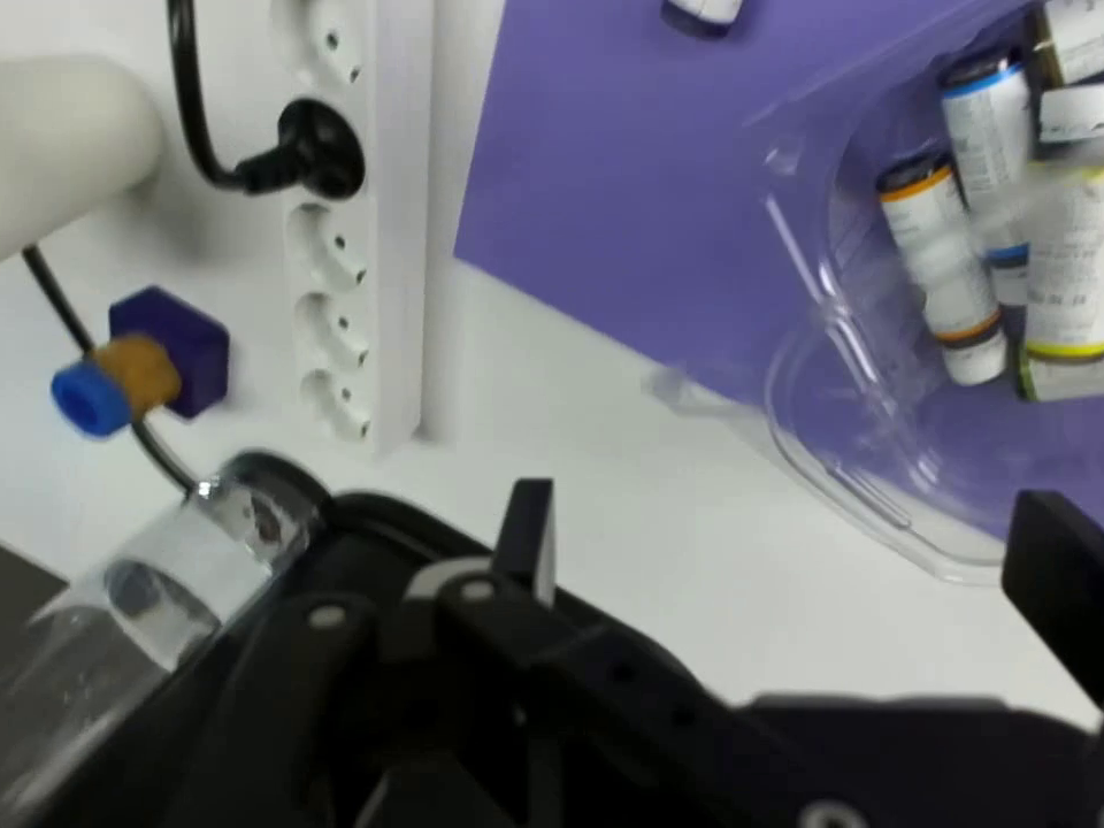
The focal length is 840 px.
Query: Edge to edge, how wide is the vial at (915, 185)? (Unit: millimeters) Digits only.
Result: 22
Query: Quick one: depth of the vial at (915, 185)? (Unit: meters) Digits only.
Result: 0.276
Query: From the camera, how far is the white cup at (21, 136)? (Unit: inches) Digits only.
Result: 13.6
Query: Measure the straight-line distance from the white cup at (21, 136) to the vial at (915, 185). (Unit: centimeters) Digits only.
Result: 35.0
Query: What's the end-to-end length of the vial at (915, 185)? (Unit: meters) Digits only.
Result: 0.085
